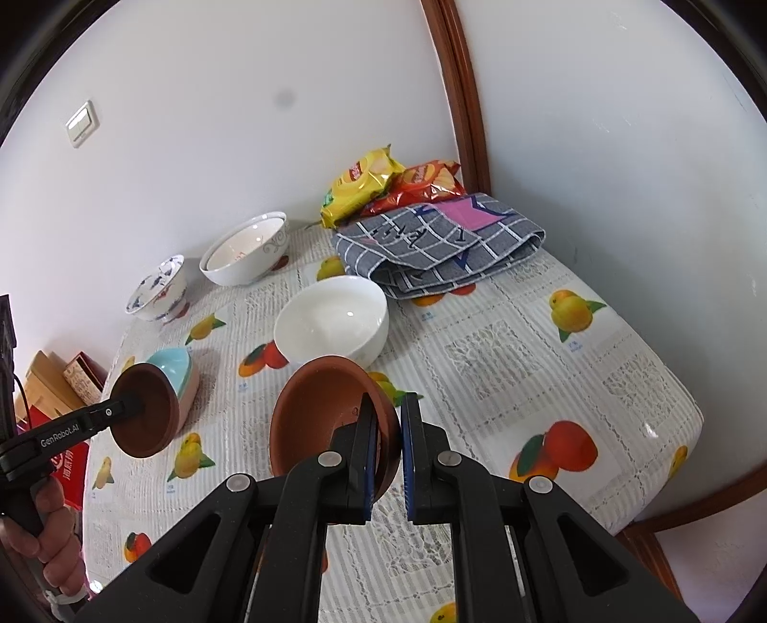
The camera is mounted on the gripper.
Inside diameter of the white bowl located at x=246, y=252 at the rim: 18.3 cm
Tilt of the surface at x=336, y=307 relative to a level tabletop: 44°
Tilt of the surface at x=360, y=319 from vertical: 41°
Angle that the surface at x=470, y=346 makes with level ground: 0°
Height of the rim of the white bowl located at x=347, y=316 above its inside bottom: 4.8 cm
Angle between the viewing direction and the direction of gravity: 47°
